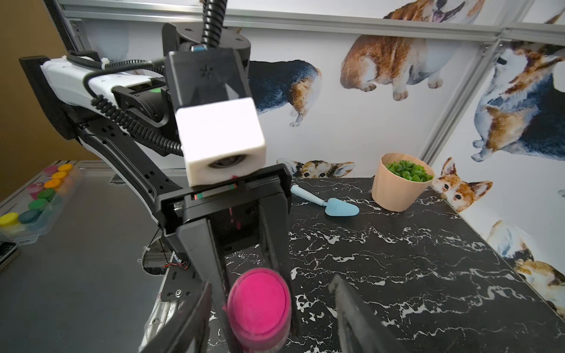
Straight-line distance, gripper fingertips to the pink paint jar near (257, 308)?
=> About 1.0 centimetres
